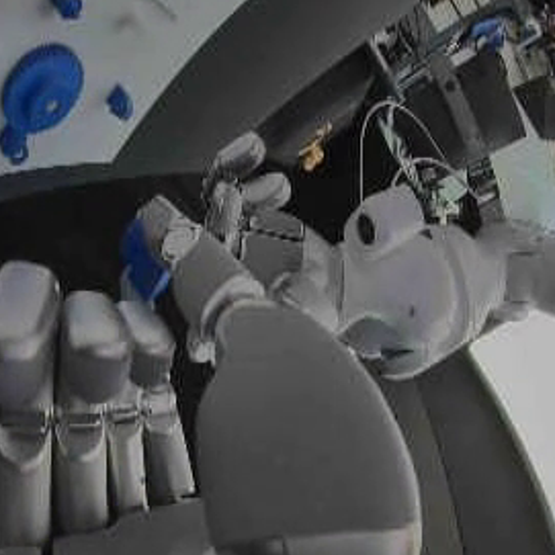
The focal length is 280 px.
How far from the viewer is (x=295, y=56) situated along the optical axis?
17.09 inches

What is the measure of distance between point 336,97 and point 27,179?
4.244 feet

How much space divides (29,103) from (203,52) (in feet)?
0.650

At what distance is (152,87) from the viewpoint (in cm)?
24.2

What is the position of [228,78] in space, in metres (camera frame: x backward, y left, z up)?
(-0.360, 0.055, 0.226)

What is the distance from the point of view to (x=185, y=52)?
0.234 meters

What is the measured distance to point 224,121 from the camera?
1.600 ft

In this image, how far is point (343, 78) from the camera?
113.6 centimetres

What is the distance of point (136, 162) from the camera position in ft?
1.182

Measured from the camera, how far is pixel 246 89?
0.430 meters

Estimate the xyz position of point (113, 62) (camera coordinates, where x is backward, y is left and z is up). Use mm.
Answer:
(-175, 116, 146)

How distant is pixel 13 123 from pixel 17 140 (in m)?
0.014

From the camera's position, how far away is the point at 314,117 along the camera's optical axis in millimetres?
1316

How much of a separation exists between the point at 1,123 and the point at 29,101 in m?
0.032

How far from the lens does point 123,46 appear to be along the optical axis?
16.9cm

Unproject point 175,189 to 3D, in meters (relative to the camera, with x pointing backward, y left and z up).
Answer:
(-1.190, 0.446, 0.334)
